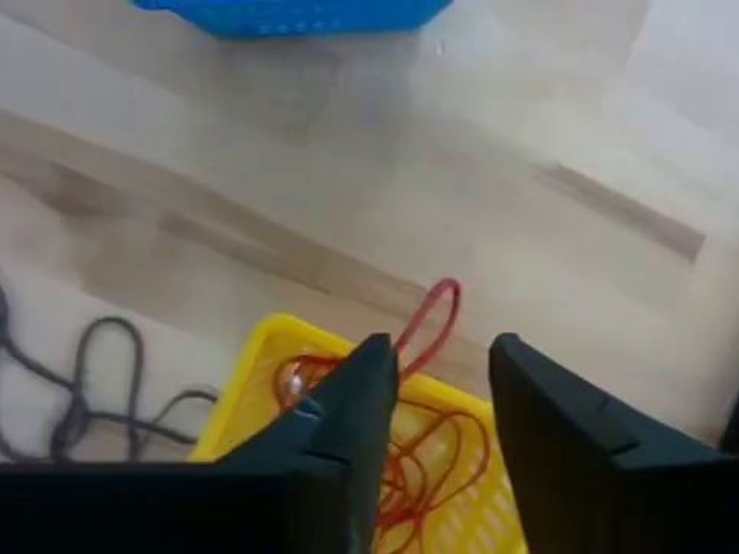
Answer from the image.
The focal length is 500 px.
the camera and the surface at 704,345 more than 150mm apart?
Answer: yes
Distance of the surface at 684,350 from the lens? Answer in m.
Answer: 0.221
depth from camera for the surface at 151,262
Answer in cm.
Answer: 20.8
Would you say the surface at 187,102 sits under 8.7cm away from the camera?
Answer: no
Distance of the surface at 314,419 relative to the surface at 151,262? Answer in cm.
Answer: 16.4
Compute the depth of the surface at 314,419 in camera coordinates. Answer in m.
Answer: 0.068
